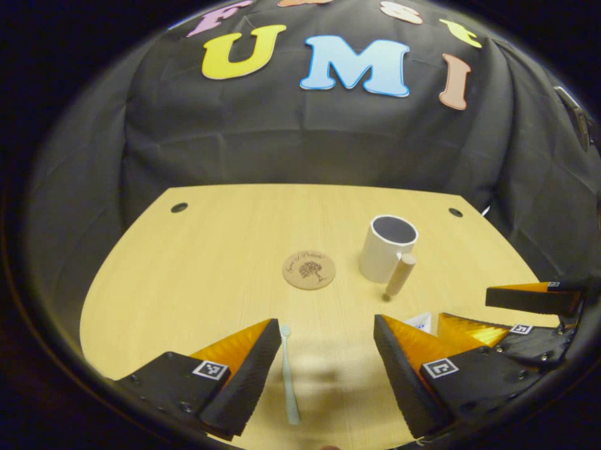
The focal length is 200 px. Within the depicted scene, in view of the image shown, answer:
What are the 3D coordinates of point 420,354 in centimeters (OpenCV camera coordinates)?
(6.2, 8.1, 7.2)

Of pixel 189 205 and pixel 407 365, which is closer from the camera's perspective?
pixel 407 365

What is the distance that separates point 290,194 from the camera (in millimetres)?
678

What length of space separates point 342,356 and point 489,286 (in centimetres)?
40.4

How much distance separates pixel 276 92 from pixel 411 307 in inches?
33.26

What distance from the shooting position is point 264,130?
681mm

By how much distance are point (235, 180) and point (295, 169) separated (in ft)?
0.86

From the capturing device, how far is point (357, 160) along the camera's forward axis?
2.423ft

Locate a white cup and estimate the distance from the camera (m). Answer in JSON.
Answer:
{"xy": [387, 247], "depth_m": 0.303}

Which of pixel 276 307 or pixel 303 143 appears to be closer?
pixel 276 307

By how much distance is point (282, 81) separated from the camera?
21.91 inches

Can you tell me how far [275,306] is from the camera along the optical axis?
0.32 meters

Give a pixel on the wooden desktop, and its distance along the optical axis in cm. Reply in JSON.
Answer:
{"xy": [208, 250], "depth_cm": 44.2}

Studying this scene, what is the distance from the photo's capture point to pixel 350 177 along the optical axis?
0.79 metres

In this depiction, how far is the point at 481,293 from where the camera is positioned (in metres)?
0.29

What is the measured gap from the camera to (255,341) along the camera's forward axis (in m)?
0.11

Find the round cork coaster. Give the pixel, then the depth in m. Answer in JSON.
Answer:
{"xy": [308, 269], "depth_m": 0.395}

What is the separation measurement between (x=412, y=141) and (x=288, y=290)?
0.77 m

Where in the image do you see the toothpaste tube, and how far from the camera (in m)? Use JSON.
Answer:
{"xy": [421, 322], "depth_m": 0.261}

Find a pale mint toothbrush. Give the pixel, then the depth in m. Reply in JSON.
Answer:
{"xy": [287, 374], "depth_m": 0.211}

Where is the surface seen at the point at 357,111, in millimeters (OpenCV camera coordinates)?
(197, -485, 613)

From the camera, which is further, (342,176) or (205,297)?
(342,176)
